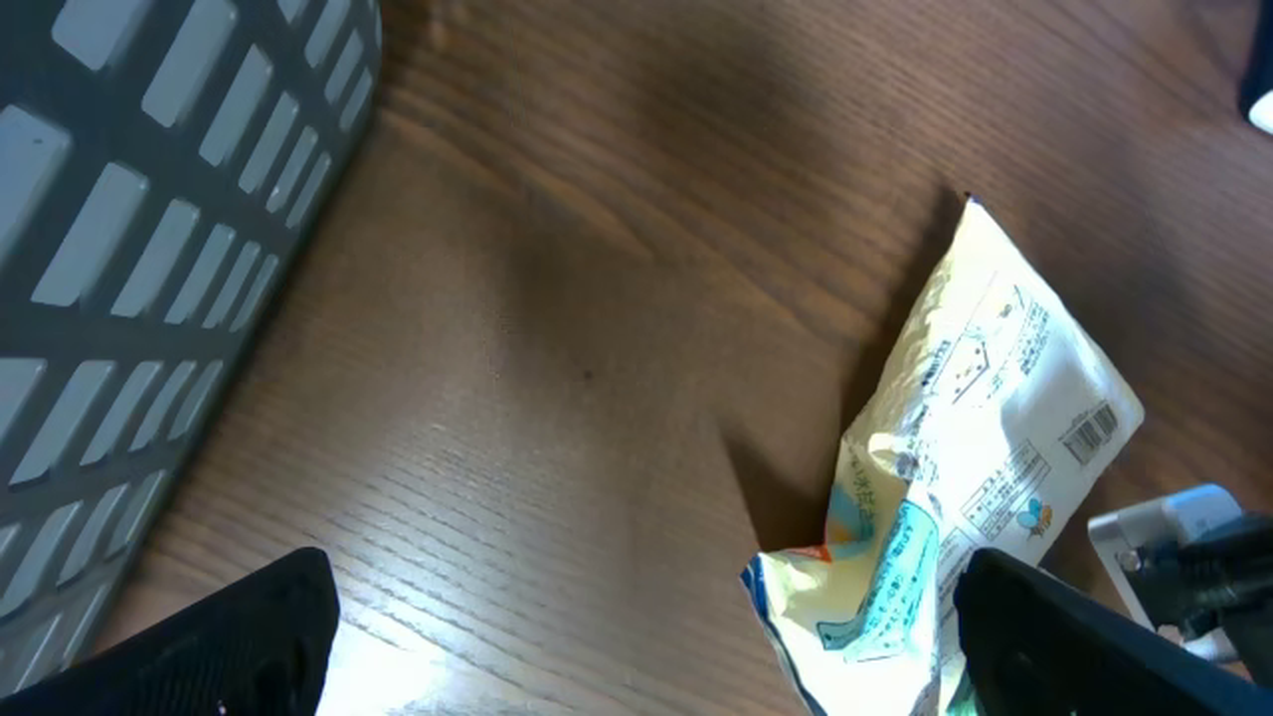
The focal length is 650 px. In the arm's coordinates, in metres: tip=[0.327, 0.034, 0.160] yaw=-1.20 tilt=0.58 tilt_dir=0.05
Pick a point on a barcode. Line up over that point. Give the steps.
Barcode: pixel (1089, 436)
Spot straight below the gripper: (555, 479)
Offset right in the image ≈ 0.217 m
Offset up in the image ≈ 0.018 m
Image right, in the arm's axes = (cos(yaw), sin(yaw)) = (cos(-1.20), sin(-1.20)) = (0.362, -0.932)
Image up, in the arm's axes = (-sin(yaw), cos(yaw)) = (0.932, 0.362)
Move = offset right × image right + offset up × image up = 0.217 × (0.362, -0.932) + 0.018 × (0.932, 0.362) = (0.095, -0.196) m
Goal = tip + move = (0.327, 0.034) + (0.095, -0.196) = (0.422, -0.162) m
Length of the move = √(0.095² + (-0.196)²) = 0.218 m
Lined up to begin with (within 0.02 m)? 0.218 ≥ 0.02, so no
